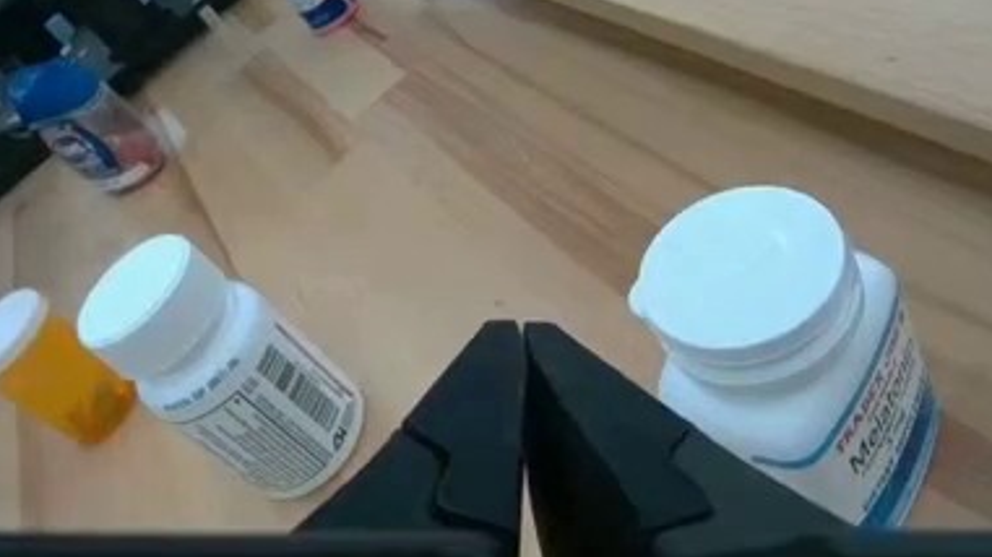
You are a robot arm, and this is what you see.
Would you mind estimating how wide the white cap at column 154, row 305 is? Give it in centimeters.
4.1 centimeters.
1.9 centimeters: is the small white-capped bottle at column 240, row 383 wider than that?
Yes.
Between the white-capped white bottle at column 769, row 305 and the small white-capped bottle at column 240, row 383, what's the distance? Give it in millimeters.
169 millimeters.
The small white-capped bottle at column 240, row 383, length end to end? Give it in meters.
0.101 meters.
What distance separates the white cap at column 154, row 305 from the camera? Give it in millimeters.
244 millimeters.
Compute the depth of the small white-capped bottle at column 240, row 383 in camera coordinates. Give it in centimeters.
26.2 centimeters.
